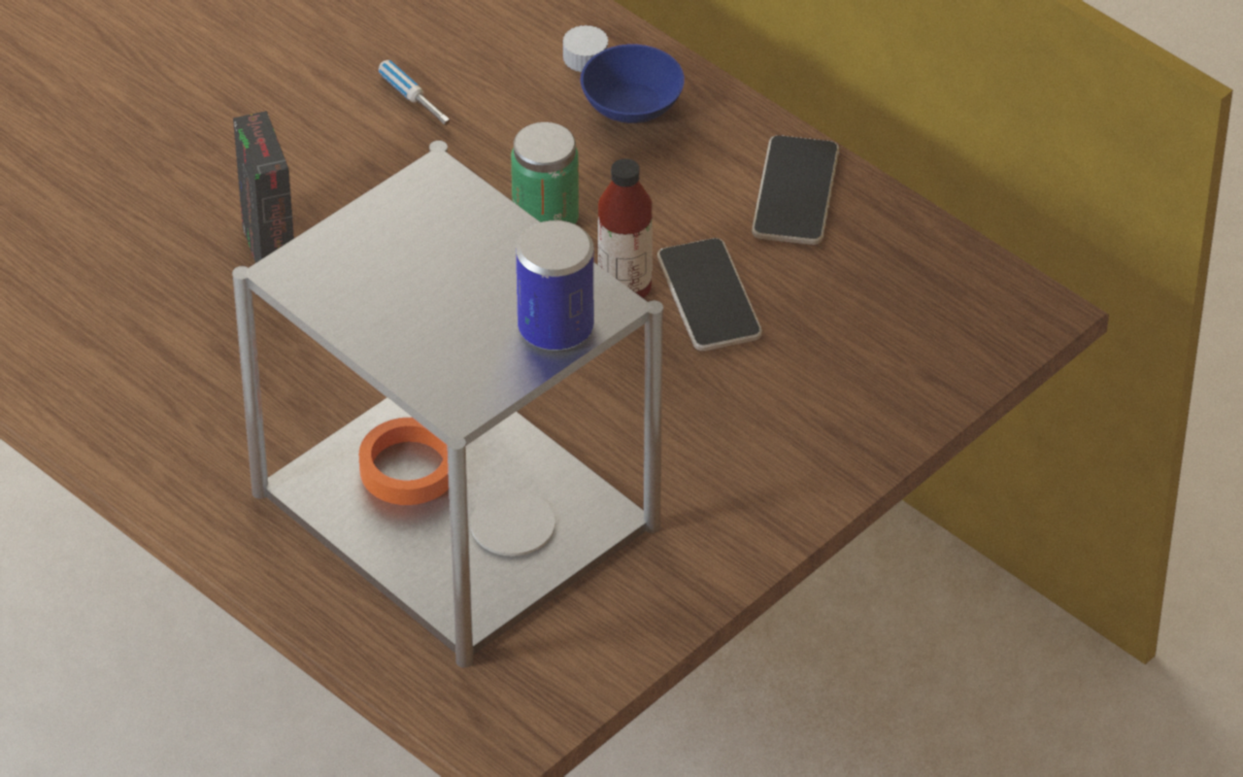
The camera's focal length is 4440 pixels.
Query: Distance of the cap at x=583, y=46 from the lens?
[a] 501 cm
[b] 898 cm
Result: a
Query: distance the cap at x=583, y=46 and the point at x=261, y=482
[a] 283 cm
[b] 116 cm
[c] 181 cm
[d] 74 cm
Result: d
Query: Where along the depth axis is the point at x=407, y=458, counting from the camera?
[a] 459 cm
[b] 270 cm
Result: a
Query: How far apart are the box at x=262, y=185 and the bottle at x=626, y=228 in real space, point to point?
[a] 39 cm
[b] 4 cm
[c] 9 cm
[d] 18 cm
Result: a
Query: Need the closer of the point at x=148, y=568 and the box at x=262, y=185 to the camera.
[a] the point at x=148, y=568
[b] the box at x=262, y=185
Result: b
